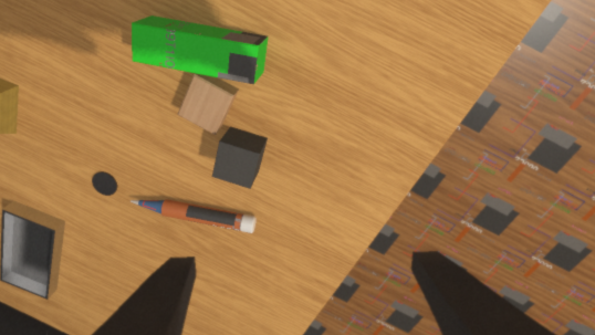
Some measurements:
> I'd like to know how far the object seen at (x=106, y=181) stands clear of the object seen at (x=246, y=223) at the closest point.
approximately 0.016 m
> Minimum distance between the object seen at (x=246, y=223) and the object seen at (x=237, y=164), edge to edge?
approximately 0.037 m
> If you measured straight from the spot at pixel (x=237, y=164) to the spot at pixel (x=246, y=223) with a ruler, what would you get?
approximately 0.061 m
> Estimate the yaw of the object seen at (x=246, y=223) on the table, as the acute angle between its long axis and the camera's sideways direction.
approximately 7°
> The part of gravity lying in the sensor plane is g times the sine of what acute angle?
approximately 27°
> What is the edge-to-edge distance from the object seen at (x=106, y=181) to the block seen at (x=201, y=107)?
approximately 0.092 m
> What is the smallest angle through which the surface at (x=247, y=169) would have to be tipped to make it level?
approximately 0°
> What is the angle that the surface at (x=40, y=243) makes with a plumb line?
approximately 90°
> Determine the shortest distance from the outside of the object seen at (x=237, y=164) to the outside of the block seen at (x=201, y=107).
approximately 0.006 m
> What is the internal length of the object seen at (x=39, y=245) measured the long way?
approximately 0.083 m
